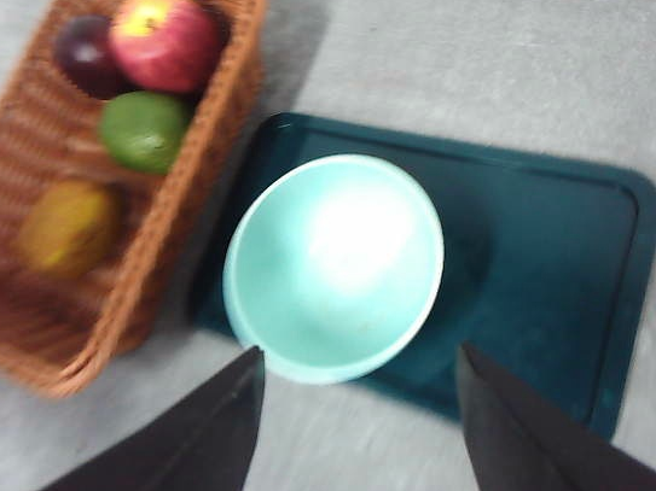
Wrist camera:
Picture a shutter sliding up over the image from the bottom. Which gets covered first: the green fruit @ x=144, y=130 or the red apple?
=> The green fruit.
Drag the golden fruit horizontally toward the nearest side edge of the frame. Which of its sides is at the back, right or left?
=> Right.
